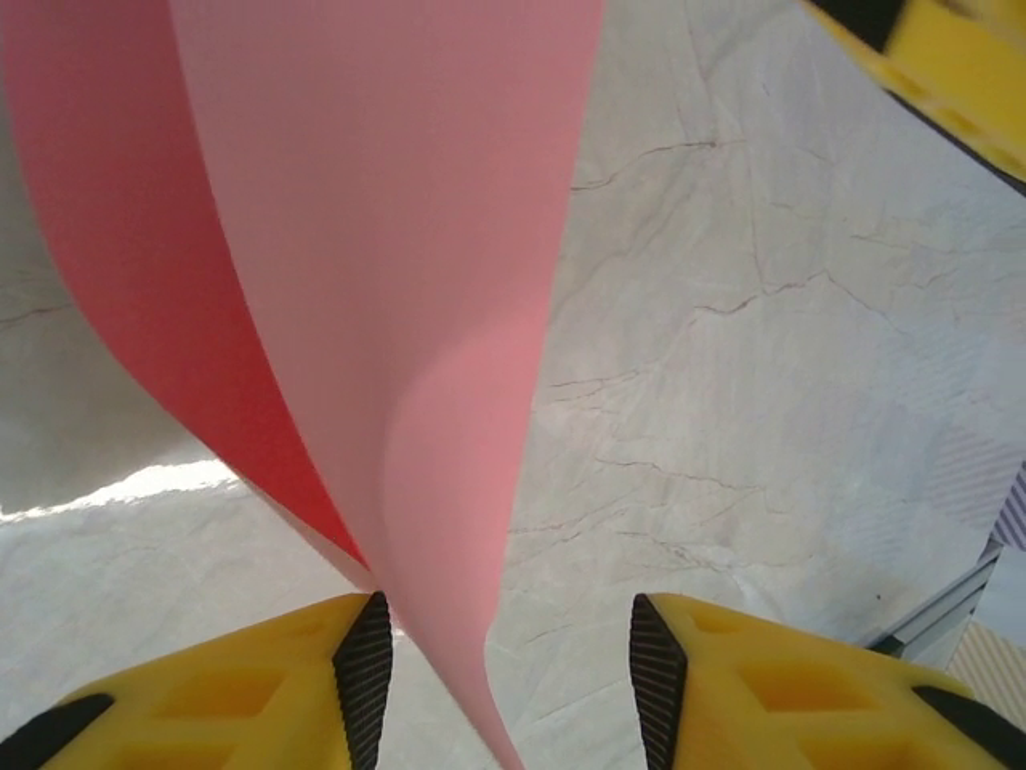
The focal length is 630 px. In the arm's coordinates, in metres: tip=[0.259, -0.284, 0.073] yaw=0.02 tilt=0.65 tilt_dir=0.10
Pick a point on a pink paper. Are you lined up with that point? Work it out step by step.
Pink paper: pixel (390, 143)
Going straight down, the gripper lands at: (352, 475)
Gap right in the picture ≈ 0.014 m
Gap up in the picture ≈ 0.065 m
Picture right, in the arm's axes = (cos(yaw), sin(yaw)) = (cos(0.02), sin(0.02)) = (1.000, 0.020)
Picture up, in the arm's axes = (-sin(yaw), cos(yaw)) = (-0.020, 1.000)
Move = gap right × picture right + gap up × picture up = 0.014 × (1.000, 0.020) + 0.065 × (-0.020, 1.000) = (0.013, 0.065) m
New position = tip + move = (0.259, -0.284) + (0.013, 0.065) = (0.272, -0.219) m
Distance to move = √(0.013² + 0.065²) = 0.066 m
Lined up (within 0.02 m)? 0.066 ≥ 0.02, so no
